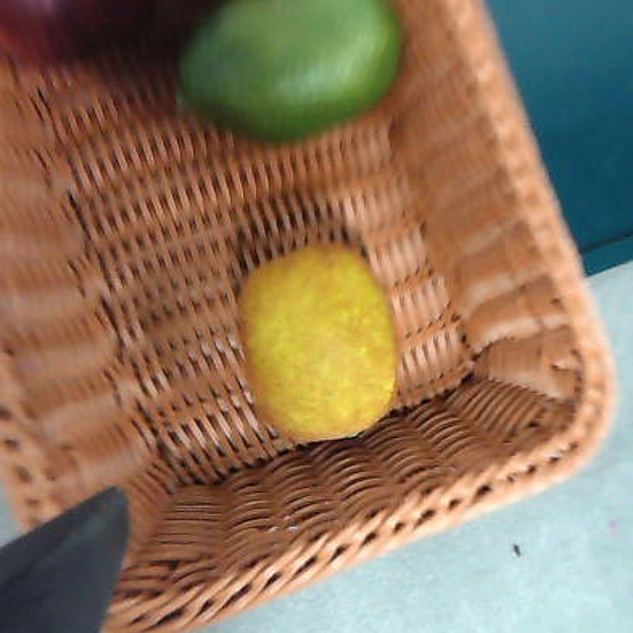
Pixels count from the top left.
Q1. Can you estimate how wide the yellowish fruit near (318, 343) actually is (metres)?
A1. Around 0.053 metres

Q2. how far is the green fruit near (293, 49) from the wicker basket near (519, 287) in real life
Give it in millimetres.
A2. Around 115 millimetres

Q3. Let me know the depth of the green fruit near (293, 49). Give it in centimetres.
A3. Around 25.1 centimetres

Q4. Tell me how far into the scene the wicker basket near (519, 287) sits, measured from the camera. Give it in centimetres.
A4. Around 26.8 centimetres

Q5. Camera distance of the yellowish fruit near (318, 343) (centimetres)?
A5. Around 24.7 centimetres

